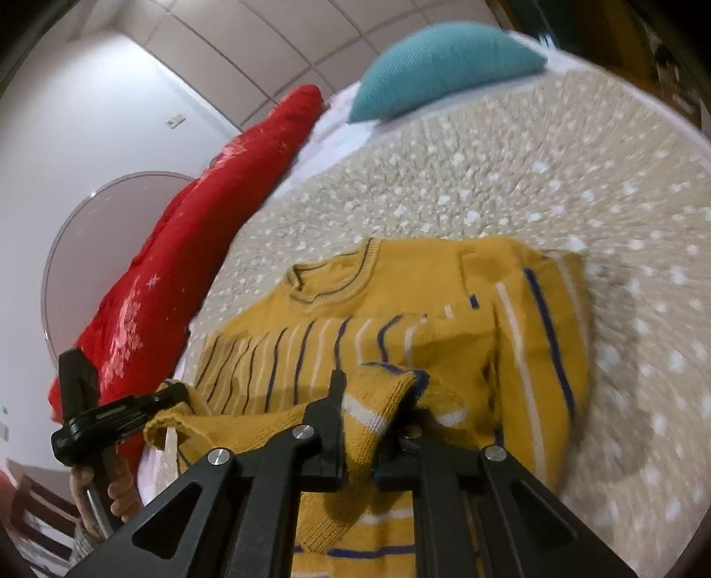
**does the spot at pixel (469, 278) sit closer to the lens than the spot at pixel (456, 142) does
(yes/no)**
Yes.

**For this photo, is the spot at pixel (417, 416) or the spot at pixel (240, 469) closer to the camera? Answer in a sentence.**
Of the spot at pixel (417, 416) and the spot at pixel (240, 469), nearest the camera position is the spot at pixel (240, 469).

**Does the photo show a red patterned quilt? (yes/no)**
Yes.

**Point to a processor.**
I can't find the processor in this picture.

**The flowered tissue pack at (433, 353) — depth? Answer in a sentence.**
I can't find the flowered tissue pack in this picture.

